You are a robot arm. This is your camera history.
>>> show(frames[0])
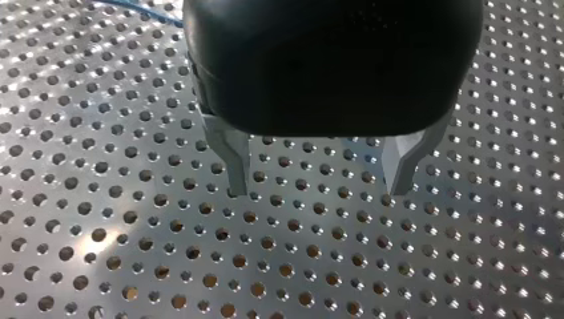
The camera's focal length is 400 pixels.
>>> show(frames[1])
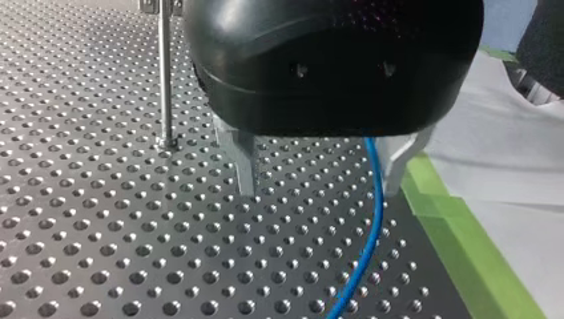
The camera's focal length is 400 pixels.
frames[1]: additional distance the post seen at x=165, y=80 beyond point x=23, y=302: 3.8 in
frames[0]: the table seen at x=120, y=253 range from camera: 9.4 in
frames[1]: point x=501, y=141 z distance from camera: 18.1 in
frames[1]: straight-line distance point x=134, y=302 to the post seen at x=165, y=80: 6.4 in
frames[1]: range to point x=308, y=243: 10.6 in
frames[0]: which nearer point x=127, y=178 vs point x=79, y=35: point x=127, y=178
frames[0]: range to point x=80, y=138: 10.5 in
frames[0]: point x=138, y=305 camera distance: 9.0 in
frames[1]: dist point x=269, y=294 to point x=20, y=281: 5.3 in
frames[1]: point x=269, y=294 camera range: 9.2 in
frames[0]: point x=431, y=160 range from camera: 10.9 in
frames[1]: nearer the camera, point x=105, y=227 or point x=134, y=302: point x=134, y=302
